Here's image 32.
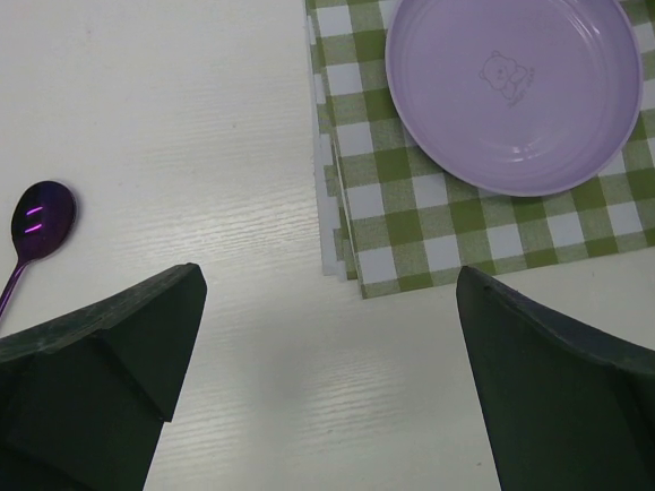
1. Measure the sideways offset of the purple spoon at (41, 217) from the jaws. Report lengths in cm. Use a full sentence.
Seen from the wrist camera, the purple spoon at (41, 217) is offset from the fingertips by 19.5 centimetres to the left.
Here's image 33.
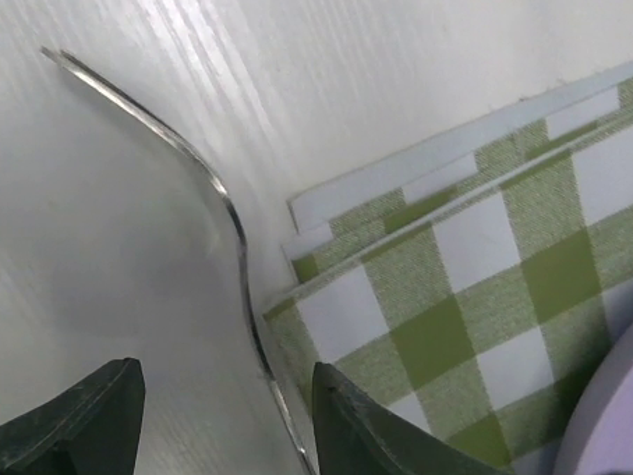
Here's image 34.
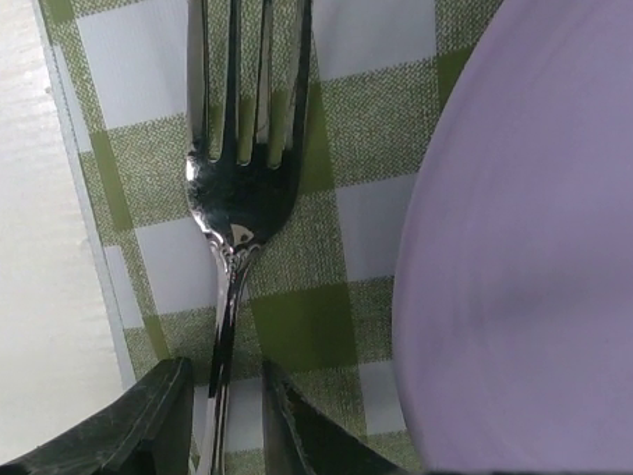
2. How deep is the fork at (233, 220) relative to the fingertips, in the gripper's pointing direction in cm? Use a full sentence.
For the fingertips to be even with the fork at (233, 220), the arm must advance 1.6 centimetres.
